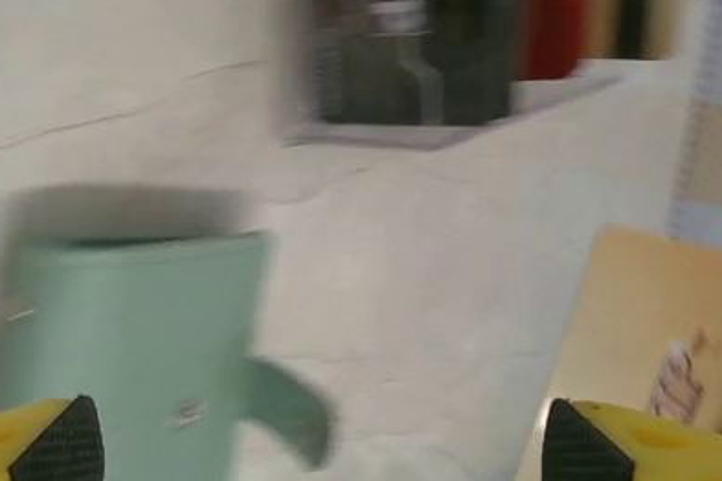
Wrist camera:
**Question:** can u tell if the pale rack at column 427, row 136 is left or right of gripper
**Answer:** right

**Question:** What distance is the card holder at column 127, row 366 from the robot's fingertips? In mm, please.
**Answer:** around 105 mm

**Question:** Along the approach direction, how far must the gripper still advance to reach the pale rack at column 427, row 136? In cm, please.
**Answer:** around 13.2 cm

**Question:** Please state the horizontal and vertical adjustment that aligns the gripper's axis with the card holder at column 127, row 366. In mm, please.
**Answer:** 49 mm left; 55 mm down

